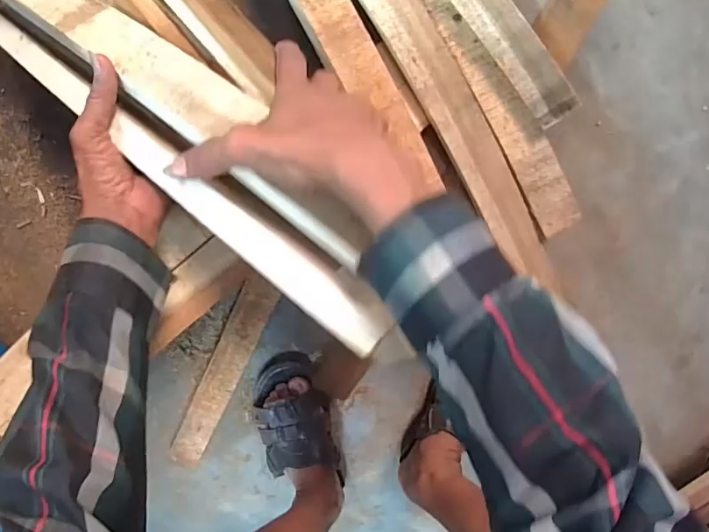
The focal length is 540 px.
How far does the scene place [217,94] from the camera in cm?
34.8

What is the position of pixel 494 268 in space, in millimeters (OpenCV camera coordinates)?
(75, 1, 281)

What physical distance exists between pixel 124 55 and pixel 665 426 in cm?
84.7

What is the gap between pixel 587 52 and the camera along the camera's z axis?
20.20 inches

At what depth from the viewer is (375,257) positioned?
0.924ft

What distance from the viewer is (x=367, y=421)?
2.388ft

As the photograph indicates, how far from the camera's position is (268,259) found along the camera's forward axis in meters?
0.343

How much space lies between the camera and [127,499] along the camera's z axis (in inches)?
10.47

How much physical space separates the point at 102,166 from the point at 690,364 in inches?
30.31

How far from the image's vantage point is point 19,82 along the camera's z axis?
51.1 centimetres

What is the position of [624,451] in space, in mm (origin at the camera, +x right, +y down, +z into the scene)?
(126, 84, 217)

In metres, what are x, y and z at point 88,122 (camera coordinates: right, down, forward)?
(-0.191, -0.105, 0.347)

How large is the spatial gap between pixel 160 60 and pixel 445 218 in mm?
238

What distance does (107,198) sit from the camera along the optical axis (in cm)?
34.9

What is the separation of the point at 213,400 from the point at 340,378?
7.29 inches

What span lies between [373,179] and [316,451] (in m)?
0.482

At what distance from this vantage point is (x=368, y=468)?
2.512ft
